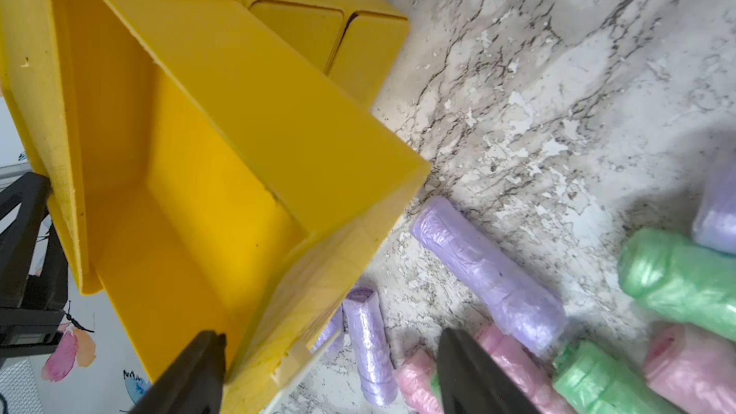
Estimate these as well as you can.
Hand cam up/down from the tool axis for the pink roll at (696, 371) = down
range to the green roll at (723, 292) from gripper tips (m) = 0.191
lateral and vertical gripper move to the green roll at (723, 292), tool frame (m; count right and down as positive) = 0.180, 0.034
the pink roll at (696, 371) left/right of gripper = right
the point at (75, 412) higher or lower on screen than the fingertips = lower
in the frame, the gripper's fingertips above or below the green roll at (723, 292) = below
